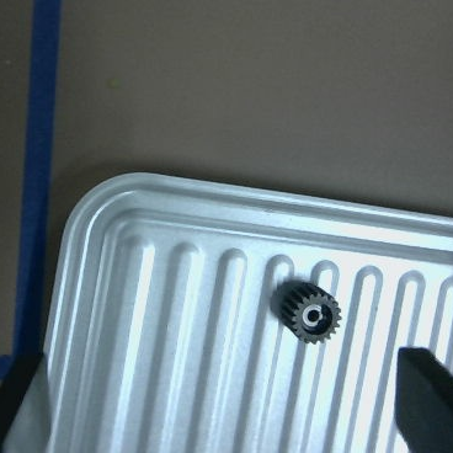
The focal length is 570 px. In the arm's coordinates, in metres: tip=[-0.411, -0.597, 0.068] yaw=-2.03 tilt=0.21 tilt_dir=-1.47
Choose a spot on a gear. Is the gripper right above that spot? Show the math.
Gear: pixel (309, 308)
Going straight down, the gripper lands at: (175, 303)
Offset right in the image ~ 0.053 m
Offset up in the image ~ -0.003 m
Image right, in the arm's axes = (cos(yaw), sin(yaw)) = (cos(-2.03), sin(-2.03)) = (-0.443, -0.896)
Image up, in the arm's axes = (-sin(yaw), cos(yaw)) = (0.896, -0.443)
Move = offset right * image right + offset up * image up = 0.053 * (-0.443, -0.896) + (-0.003) * (0.896, -0.443) = (-0.026, -0.046) m
Target = tip + move = (-0.411, -0.597) + (-0.026, -0.046) = (-0.437, -0.643) m
Length of the move = sqrt((-0.026)**2 + (-0.046)**2) = 0.053 m
Lined up (within 0.02 m)? 0.053 >= 0.02, so no
